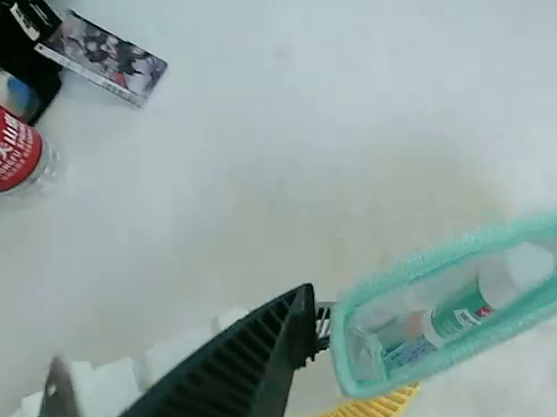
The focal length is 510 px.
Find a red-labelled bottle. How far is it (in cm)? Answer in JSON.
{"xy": [1, 153], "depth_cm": 38.6}
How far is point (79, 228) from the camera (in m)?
0.417
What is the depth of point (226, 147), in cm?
41.5
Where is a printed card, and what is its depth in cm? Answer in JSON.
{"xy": [102, 54], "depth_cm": 45.3}
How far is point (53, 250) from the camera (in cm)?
41.5
